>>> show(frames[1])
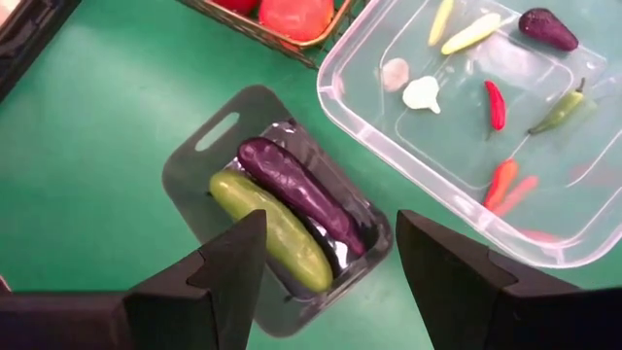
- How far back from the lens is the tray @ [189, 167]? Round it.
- 33 cm
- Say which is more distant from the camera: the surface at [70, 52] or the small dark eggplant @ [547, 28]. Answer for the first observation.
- the surface at [70, 52]
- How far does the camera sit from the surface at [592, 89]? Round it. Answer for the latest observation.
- 30 cm
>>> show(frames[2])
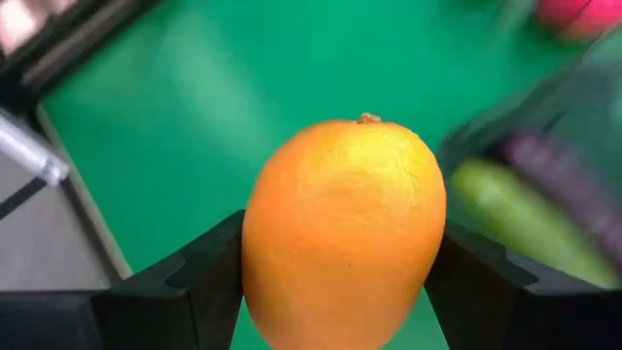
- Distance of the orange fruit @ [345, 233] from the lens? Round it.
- 7 cm
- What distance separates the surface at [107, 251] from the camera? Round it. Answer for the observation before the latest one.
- 40 cm
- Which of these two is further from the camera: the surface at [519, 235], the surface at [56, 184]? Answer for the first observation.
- the surface at [56, 184]
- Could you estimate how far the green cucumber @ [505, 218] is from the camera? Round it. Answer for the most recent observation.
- 23 cm
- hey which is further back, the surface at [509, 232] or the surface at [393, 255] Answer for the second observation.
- the surface at [509, 232]
